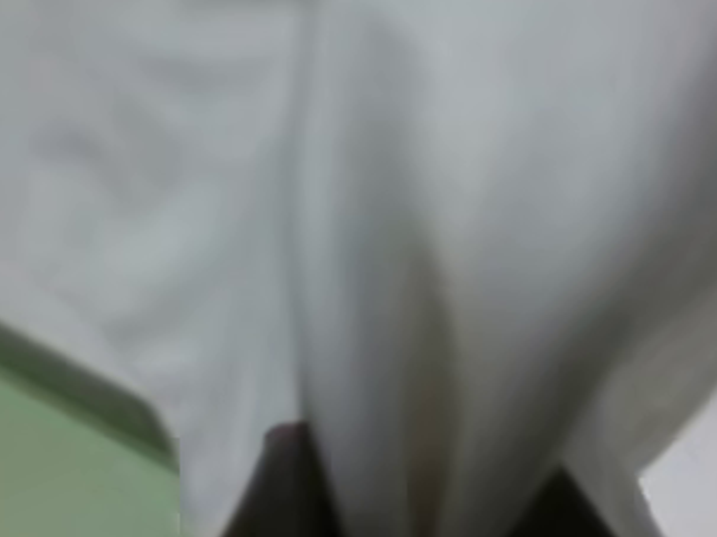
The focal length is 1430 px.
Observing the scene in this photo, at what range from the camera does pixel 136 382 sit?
1.275 feet

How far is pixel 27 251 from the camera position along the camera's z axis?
1.298 ft

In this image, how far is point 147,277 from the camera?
1.250ft

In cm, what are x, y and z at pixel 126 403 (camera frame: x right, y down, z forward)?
(-6.3, 3.6, 39.1)

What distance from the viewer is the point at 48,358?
0.40 m

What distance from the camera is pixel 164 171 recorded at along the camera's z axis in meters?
0.37

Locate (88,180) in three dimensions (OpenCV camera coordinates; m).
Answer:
(-0.072, -0.023, 0.383)

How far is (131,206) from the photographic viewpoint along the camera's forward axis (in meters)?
0.38

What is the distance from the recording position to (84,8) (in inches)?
14.69

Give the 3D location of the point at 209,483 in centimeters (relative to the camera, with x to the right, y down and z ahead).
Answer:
(-3.9, 5.6, 38.4)

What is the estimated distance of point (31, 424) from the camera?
0.41 metres

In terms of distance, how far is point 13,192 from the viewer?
0.39 meters
